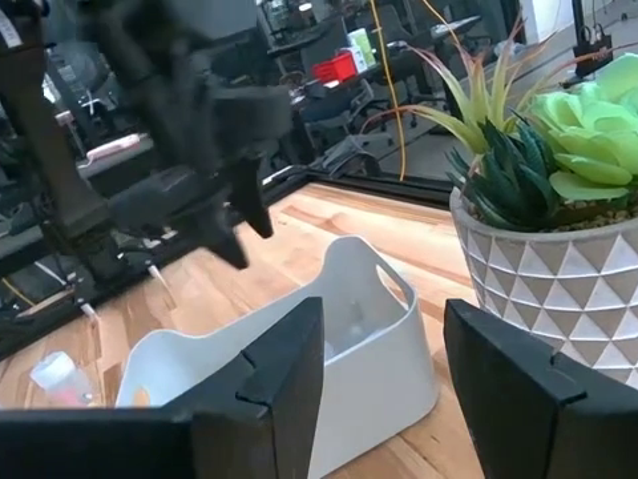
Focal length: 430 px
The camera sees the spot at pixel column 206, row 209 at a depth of 329 millimeters.
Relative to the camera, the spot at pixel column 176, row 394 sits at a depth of 340 millimeters.
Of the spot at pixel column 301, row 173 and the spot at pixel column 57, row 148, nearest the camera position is the spot at pixel column 57, row 148.
